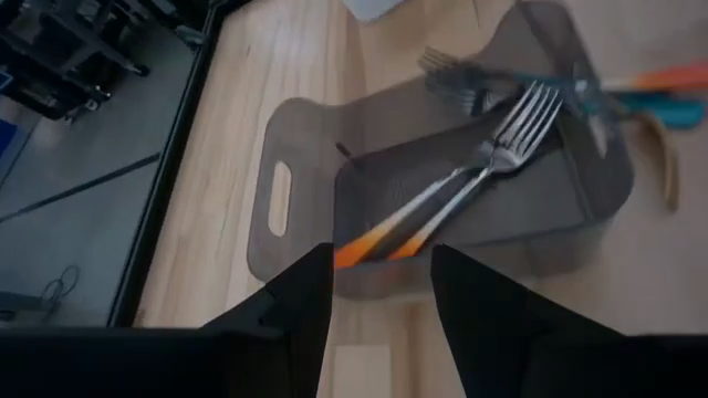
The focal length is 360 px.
Aligning the claw with the fork at [522, 131] in the gripper's own frame takes 102 mm right and 19 mm up.
By my estimate, the fork at [522, 131] is 241 mm from the camera.
